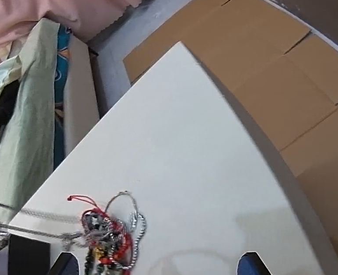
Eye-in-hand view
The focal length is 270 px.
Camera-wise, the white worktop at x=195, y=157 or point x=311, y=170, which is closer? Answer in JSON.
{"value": "white worktop at x=195, y=157"}
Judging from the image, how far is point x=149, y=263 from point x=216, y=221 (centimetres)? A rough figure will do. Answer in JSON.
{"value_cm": 7}
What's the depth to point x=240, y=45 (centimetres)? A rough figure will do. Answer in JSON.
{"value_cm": 87}
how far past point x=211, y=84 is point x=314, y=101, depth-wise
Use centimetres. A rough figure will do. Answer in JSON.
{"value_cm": 39}
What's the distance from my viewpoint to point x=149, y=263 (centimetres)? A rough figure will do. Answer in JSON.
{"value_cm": 19}
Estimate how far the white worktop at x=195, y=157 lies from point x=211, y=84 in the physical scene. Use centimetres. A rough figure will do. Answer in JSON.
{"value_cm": 7}
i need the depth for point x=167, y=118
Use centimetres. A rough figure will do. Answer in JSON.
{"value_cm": 25}
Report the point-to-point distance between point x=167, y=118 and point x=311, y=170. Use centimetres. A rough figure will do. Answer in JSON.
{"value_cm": 45}
